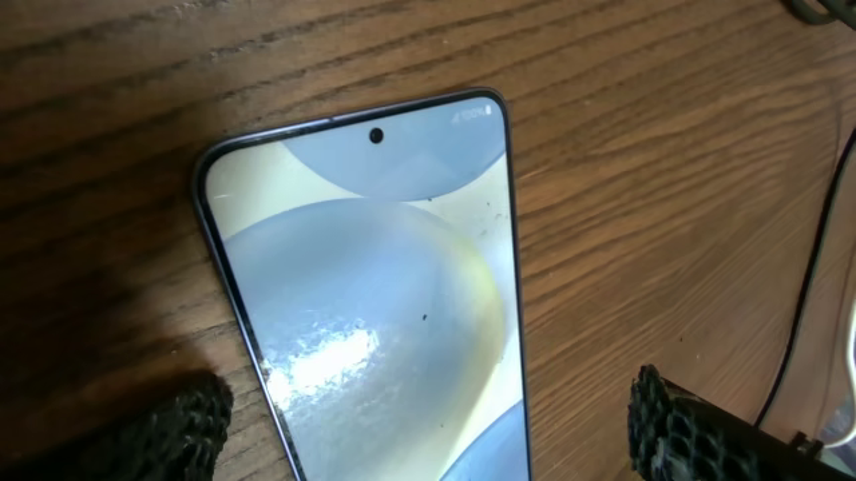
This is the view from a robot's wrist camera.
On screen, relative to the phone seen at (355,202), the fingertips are lower.
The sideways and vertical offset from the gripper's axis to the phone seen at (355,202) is 17 millimetres to the left and 34 millimetres up.
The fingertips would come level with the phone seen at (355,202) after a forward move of 27 millimetres.
